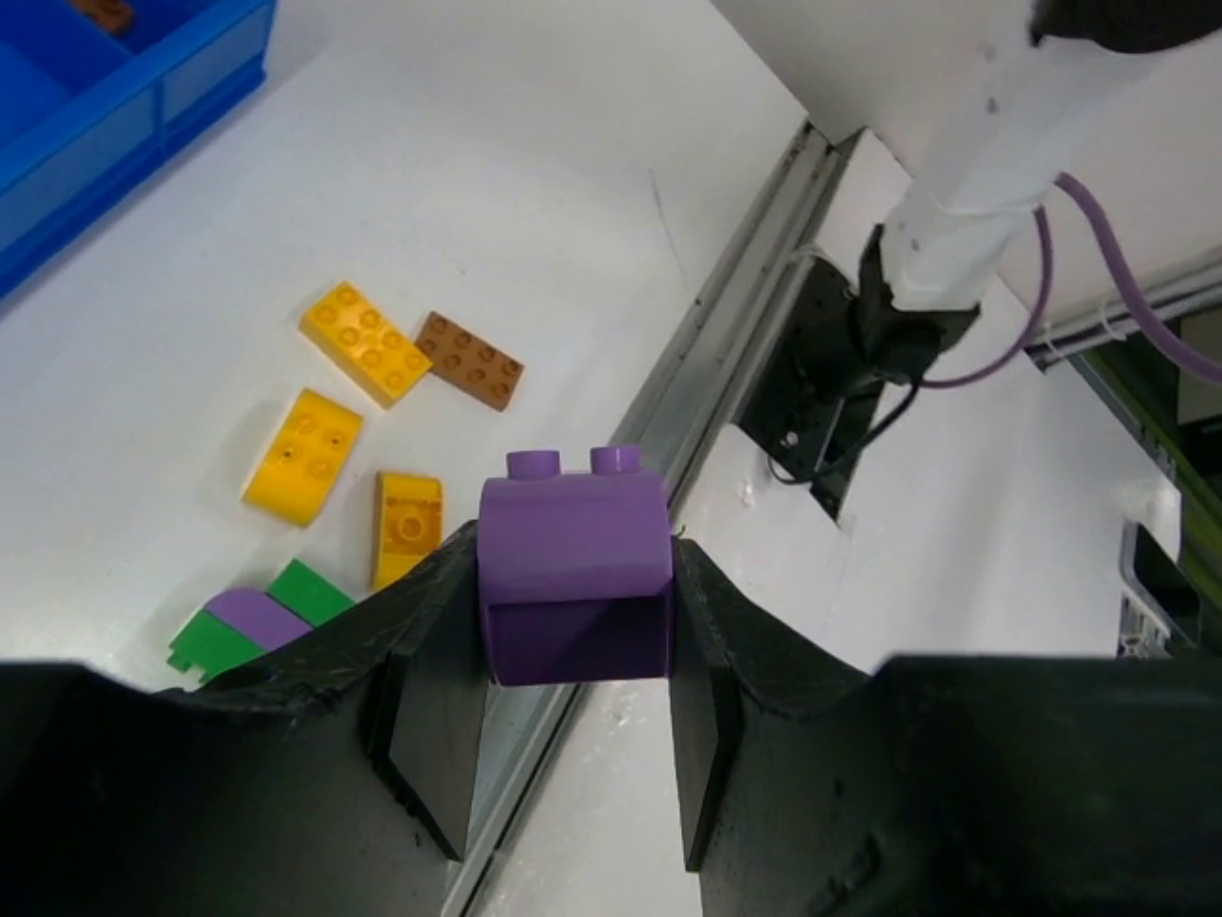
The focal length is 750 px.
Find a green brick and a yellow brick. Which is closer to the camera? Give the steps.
Green brick: at (205, 644), depth ≈ 31.1 cm
Yellow brick: at (346, 325), depth ≈ 39.0 cm
Depths: 31.1 < 39.0
Answer: green brick
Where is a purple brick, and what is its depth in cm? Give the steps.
Location: (569, 545)
Opposite edges: (569, 474), (581, 680)
Span in pixels = √((581 − 569)² + (680 − 474)²) = 206 px
True span ≈ 3.6 cm
Distance from the camera = focal length × true span ÷ span in pixels = 750 × 3.6 ÷ 206 = 13.1 cm
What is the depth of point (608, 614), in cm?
12.7
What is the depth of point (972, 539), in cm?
66.2
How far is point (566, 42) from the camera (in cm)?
55.3
